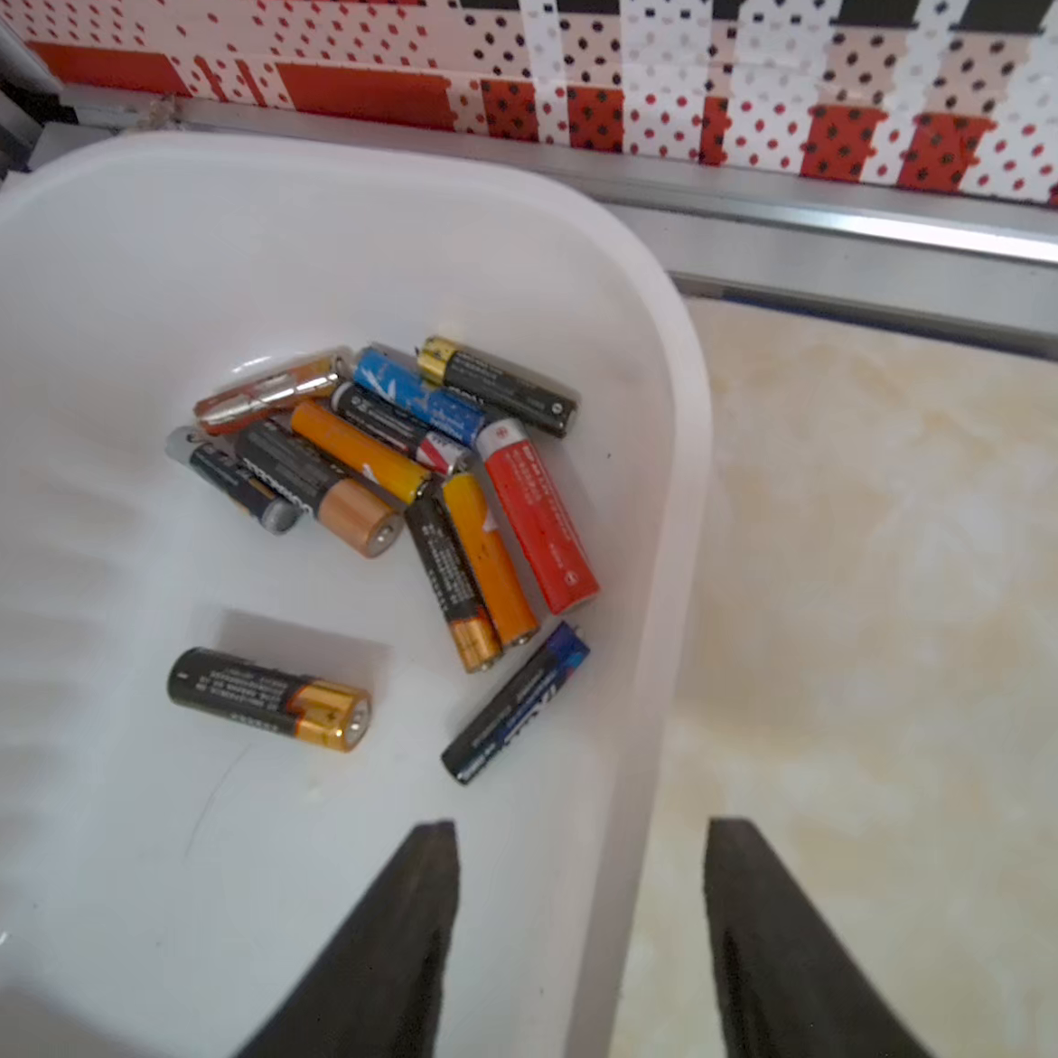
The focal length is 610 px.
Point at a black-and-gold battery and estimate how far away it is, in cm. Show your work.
Position in the image: (426, 518)
Edges: (418, 496), (487, 668)
Apparent size = sqrt((487 - 418)^2 + (668 - 496)^2) = 185 px
Actual size ≈ 4.5 cm
Depth = focal length * actual size / apparent size = 610 * 4.5 / 185 = 14.8 cm
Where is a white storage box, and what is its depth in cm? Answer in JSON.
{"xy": [17, 860], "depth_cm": 15.5}
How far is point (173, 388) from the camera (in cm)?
17.2
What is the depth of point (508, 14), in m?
0.187
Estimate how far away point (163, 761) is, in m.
0.163
